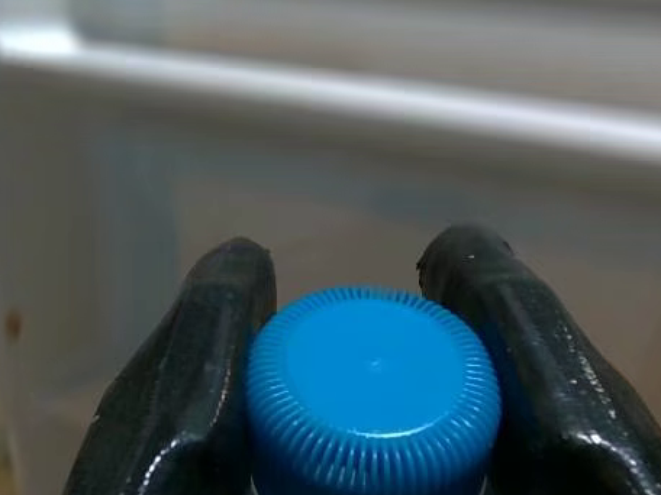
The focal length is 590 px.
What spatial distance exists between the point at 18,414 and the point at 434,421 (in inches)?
14.11

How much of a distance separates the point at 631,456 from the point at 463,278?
3.1cm

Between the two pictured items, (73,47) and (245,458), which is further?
(73,47)

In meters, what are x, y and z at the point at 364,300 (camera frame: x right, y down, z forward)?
(0.004, 0.007, 0.076)

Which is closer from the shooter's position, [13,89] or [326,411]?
[326,411]

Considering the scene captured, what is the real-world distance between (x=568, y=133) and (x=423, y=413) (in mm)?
141

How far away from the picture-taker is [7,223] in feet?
0.988

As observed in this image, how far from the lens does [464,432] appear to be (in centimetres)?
6.3

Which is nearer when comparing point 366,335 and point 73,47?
point 366,335

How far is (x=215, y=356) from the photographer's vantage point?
0.215ft

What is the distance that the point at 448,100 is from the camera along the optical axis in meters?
0.190

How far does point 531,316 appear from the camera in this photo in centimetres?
7.0

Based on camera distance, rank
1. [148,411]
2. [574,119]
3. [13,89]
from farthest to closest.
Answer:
[13,89] → [574,119] → [148,411]

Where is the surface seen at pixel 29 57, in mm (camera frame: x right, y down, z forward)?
(-129, -82, 245)

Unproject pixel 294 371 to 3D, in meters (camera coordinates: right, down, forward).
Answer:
(-0.004, 0.014, 0.067)

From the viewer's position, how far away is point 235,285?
7.7 centimetres

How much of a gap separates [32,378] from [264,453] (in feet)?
1.089

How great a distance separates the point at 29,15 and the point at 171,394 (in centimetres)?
23.9

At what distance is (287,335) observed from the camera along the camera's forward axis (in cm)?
7.1

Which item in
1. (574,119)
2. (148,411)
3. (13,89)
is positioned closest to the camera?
(148,411)

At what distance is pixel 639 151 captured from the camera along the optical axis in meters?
0.176

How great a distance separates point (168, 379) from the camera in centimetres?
6.2

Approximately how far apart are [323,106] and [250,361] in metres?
0.149
